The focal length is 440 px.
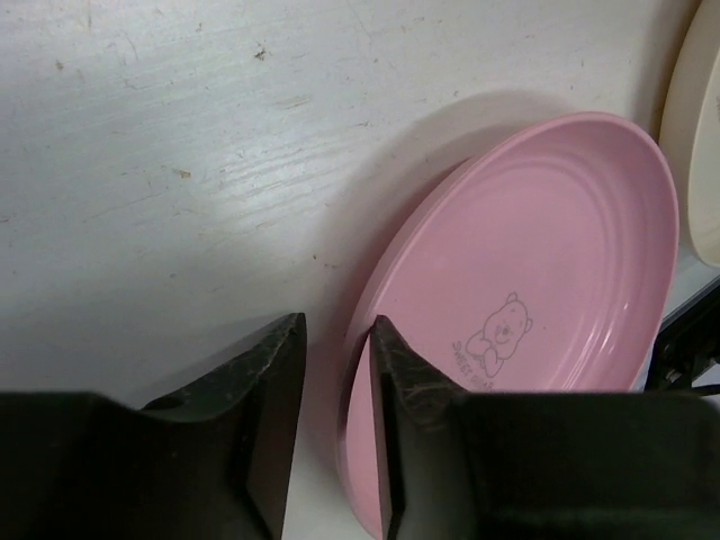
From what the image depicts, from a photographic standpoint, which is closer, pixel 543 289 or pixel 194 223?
pixel 194 223

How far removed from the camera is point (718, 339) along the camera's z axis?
356 mm

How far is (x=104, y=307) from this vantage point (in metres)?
0.117

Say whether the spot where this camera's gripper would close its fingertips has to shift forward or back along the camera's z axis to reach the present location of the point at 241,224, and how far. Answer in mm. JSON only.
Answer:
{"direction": "back", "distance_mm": 20}

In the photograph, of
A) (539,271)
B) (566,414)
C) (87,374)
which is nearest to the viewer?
(566,414)

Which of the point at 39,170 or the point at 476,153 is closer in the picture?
the point at 39,170

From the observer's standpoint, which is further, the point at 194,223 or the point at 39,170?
the point at 194,223

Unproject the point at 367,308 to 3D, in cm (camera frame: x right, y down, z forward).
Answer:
(0.5, 1.1, 14.2)

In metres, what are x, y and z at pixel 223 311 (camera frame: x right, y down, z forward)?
(-0.039, 0.011, 0.136)

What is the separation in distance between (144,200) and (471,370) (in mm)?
155

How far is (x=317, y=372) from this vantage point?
164mm

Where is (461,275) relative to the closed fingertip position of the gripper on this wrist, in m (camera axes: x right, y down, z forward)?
(0.050, -0.016, 0.029)

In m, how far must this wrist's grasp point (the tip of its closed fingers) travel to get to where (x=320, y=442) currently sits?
0.058

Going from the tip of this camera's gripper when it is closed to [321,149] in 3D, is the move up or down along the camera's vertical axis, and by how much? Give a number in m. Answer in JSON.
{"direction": "up", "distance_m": 0.055}

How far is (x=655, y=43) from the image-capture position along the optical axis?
0.202 metres

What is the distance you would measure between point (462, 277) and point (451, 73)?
0.251 feet

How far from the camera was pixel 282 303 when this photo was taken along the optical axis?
0.146 m

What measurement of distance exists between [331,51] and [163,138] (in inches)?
2.10

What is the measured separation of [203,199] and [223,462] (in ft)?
0.262

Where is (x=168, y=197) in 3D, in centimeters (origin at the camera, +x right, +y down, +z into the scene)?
(-4.9, -2.0, 11.7)

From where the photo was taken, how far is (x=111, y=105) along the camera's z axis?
0.103m

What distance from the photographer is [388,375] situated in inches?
3.62

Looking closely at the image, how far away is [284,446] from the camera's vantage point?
110mm

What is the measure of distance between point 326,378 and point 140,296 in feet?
0.245

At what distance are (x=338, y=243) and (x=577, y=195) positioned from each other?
0.392 feet

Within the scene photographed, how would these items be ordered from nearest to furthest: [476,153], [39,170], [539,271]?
[39,170] < [476,153] < [539,271]

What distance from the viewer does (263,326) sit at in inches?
5.72
